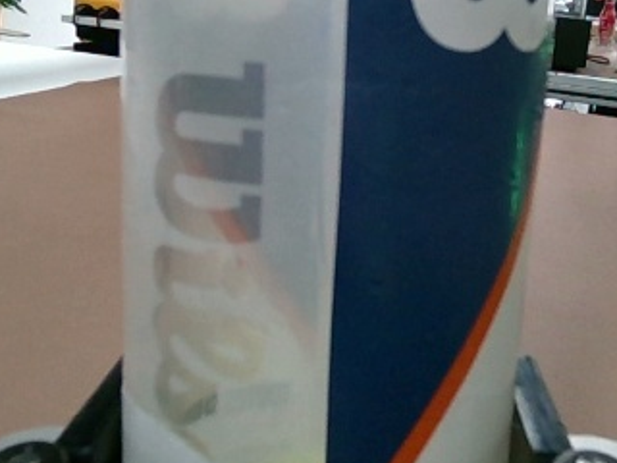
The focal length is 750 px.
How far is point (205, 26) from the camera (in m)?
0.088
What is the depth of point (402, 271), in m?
0.092
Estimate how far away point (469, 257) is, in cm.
9.7
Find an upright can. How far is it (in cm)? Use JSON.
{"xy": [334, 122], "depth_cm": 8.7}
